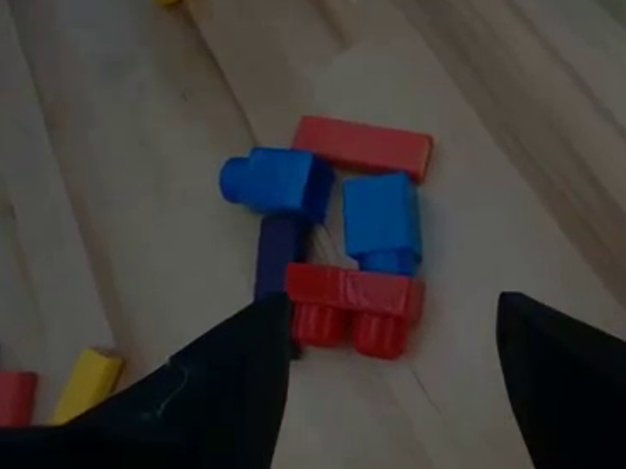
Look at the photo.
Operator: To slide the red block @ (362, 148) away from the long yellow block @ (95, 375), which way do I push it, right or left, from the camera's view?
Robot: right
Operator: If this photo were rotated 90 degrees clockwise, would the red block @ (362, 148) be above or below the long yellow block @ (95, 375)?
Robot: below
